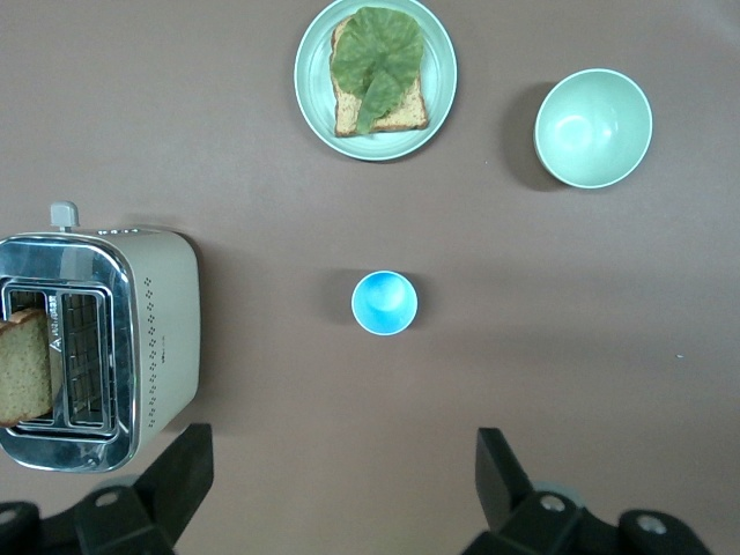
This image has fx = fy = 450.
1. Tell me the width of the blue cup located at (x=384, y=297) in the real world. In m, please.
That'd be about 0.084 m.
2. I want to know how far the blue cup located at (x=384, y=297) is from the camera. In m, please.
Approximately 0.601 m.
